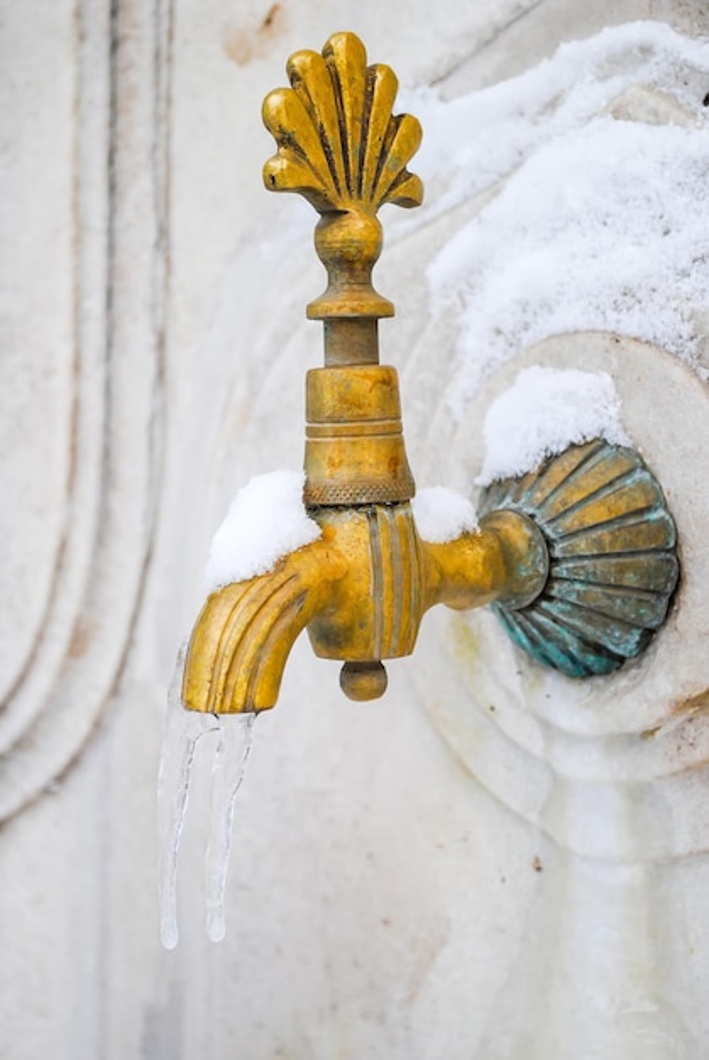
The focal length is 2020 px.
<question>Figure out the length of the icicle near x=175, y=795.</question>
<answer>7.8 cm</answer>
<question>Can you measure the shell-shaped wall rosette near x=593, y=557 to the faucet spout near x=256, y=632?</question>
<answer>12.7 cm</answer>
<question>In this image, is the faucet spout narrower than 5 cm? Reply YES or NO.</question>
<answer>YES</answer>
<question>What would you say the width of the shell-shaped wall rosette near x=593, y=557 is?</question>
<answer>6.8 cm</answer>
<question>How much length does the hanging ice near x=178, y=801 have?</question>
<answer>7.8 cm</answer>
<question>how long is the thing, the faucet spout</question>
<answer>5.4 cm</answer>
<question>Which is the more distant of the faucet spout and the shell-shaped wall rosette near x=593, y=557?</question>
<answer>The shell-shaped wall rosette</answer>
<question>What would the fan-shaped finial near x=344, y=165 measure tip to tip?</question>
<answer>7.3 cm</answer>
